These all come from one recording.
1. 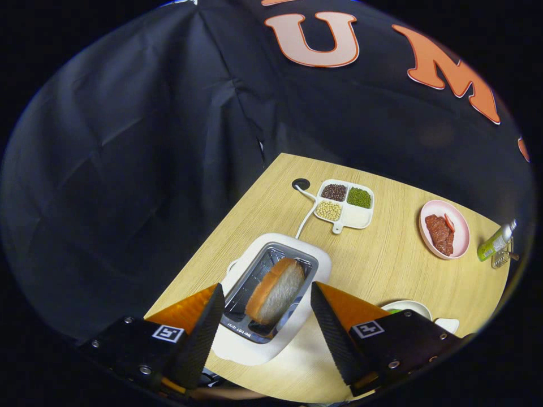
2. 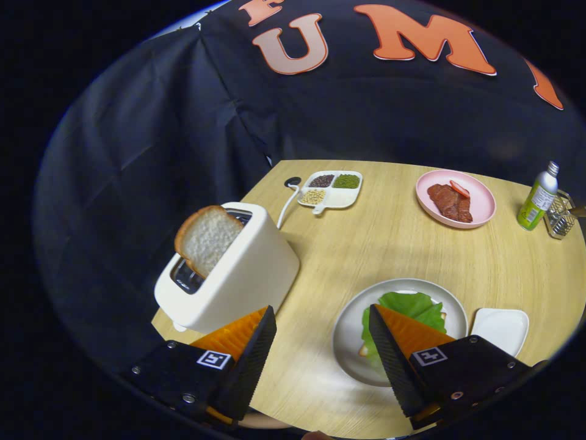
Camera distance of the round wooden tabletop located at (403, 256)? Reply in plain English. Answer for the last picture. It's 12.7 in away.
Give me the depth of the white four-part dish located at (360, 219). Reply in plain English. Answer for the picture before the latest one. Close to 17.0 in.
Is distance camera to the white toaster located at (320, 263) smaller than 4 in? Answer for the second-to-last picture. No.
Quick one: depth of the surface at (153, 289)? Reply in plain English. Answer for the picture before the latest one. It's 29.1 in away.
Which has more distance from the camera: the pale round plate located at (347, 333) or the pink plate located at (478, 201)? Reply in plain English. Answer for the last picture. It would be the pink plate.
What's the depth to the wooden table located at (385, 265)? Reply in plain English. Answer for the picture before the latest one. The wooden table located at (385, 265) sits about 13.6 in away.
